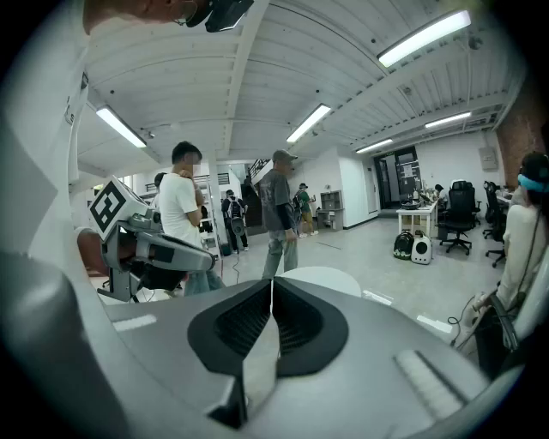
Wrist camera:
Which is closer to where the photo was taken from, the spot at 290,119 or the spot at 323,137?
the spot at 290,119
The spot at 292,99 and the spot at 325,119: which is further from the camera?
the spot at 325,119
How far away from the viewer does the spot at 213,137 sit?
2.80 meters
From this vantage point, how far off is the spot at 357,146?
3.82 meters
